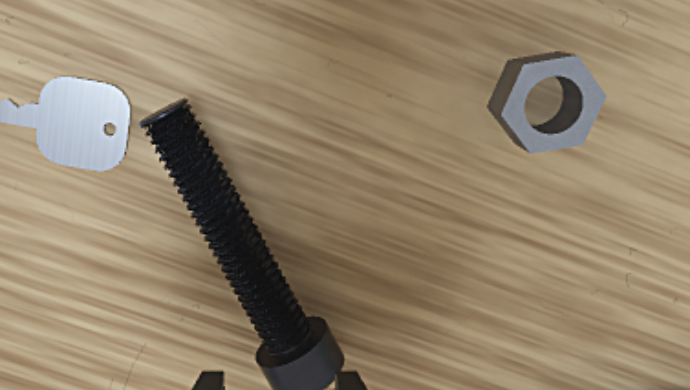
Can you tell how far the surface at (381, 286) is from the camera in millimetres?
223 mm
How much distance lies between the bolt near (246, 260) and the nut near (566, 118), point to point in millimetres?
102 mm
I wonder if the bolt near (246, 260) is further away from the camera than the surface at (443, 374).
No
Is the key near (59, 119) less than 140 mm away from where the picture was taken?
No
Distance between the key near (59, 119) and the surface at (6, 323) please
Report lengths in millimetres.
72 mm
